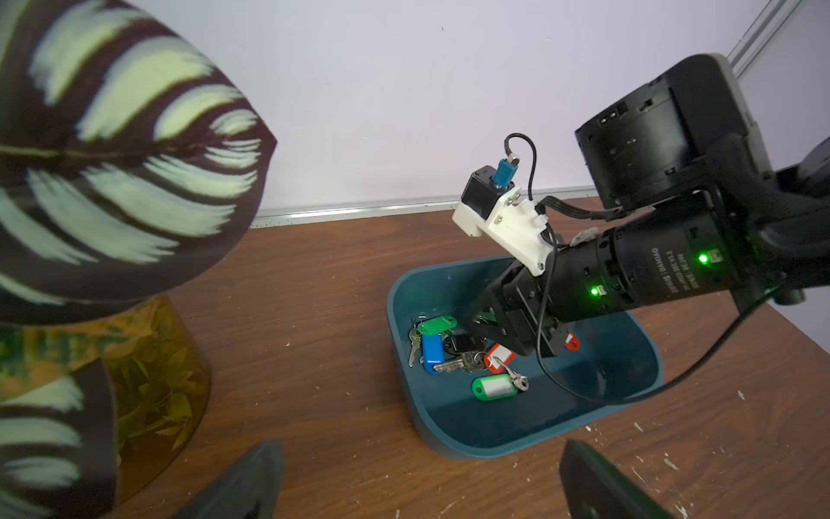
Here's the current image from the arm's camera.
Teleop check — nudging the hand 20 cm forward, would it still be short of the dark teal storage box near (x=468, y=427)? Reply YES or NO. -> NO.
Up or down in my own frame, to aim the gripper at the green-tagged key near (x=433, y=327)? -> Down.
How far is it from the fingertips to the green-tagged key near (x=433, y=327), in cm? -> 22.0 cm.
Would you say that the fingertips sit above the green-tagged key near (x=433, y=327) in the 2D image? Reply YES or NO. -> NO.
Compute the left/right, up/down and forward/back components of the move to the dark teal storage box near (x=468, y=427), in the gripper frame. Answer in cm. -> 4.8 cm right, then 14.6 cm down, then 11.9 cm forward.
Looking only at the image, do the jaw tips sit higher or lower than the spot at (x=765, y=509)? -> Higher.
